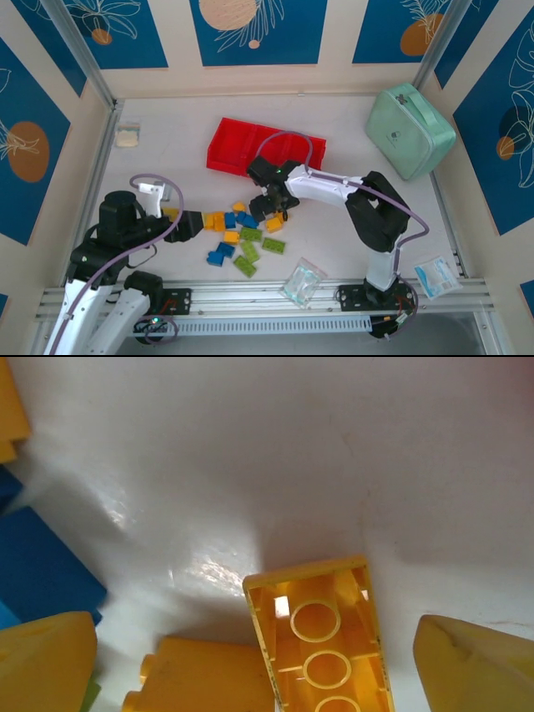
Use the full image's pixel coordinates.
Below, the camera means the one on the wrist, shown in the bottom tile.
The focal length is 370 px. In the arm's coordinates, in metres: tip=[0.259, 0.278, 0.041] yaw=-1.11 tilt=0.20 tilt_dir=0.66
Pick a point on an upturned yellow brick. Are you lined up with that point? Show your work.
Upturned yellow brick: pixel (323, 650)
Where the gripper would land: (256, 626)
Offset right in the image ≈ 0.018 m
Offset up in the image ≈ -0.008 m
Image right, in the arm's axes = (cos(yaw), sin(yaw)) = (cos(-1.11), sin(-1.11)) = (0.445, -0.896)
Image up, in the arm's axes = (-sin(yaw), cos(yaw)) = (0.896, 0.445)
Move = offset right × image right + offset up × image up = 0.018 × (0.445, -0.896) + (-0.008) × (0.896, 0.445) = (0.001, -0.020) m
Goal = tip + move = (0.259, 0.278) + (0.001, -0.020) = (0.260, 0.258) m
Distance to move = √(0.001² + (-0.020)²) = 0.02002 m
Lined up (within 0.02 m)? 0.02002 ≥ 0.02, so no
